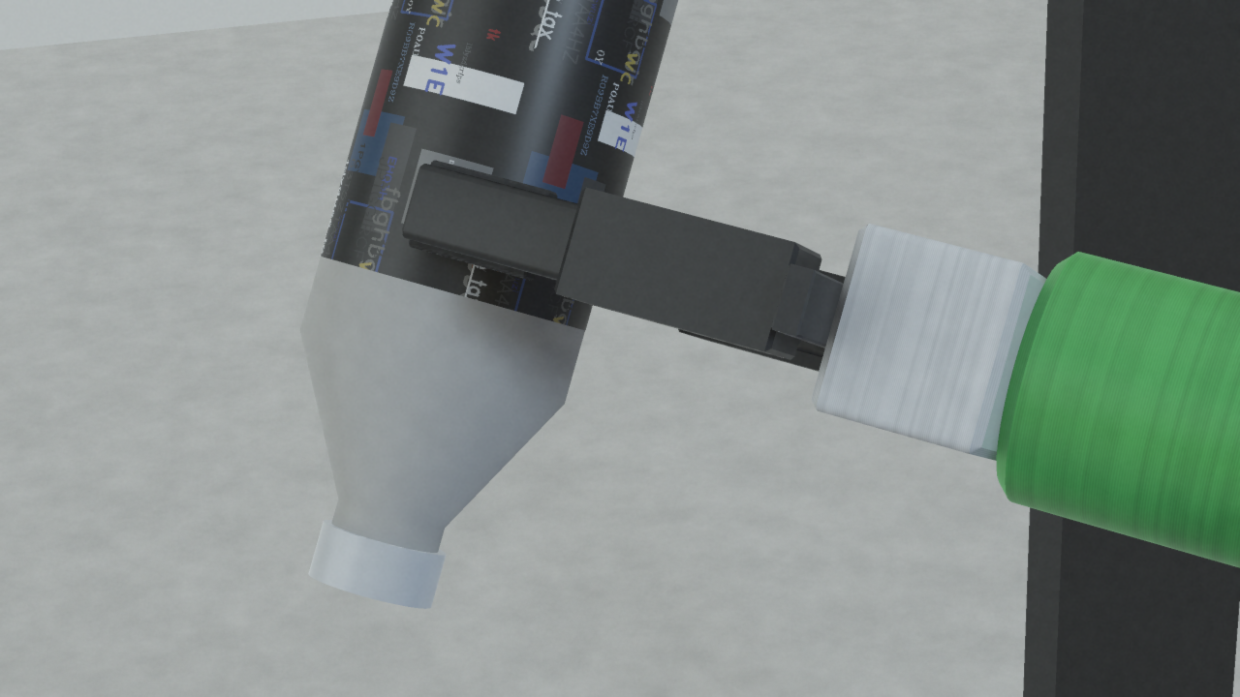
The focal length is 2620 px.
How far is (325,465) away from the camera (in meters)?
2.926

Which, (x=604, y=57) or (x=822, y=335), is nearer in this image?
(x=822, y=335)

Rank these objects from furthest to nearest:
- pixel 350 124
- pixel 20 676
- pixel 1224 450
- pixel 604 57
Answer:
pixel 350 124, pixel 20 676, pixel 604 57, pixel 1224 450

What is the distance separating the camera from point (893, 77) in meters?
4.095

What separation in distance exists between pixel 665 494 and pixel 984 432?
7.544 feet

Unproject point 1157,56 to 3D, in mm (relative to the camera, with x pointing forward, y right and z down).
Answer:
(1388, 284, -155)

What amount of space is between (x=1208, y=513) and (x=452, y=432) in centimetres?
16.9

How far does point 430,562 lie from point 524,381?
50 millimetres

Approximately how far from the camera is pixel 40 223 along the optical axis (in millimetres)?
3641

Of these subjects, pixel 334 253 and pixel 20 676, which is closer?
pixel 334 253

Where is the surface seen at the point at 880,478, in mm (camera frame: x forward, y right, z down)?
(2852, 283, 142)

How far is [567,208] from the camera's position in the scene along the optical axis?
0.563 m

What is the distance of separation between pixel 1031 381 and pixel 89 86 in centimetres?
378.3

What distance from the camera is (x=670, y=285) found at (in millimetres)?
543

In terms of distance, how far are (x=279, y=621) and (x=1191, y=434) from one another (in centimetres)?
214.2

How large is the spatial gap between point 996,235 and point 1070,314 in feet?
9.732

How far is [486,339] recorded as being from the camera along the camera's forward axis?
0.588 m

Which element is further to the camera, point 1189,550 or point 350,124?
point 350,124

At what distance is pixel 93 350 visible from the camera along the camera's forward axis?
3234 millimetres

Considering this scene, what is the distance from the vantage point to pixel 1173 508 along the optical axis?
1.779 feet

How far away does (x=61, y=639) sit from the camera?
2.594 meters

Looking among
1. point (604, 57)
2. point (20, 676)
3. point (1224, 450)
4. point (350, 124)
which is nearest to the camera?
point (1224, 450)

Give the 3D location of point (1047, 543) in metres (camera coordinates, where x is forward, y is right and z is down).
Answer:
(1.518, 0.248, 0.113)
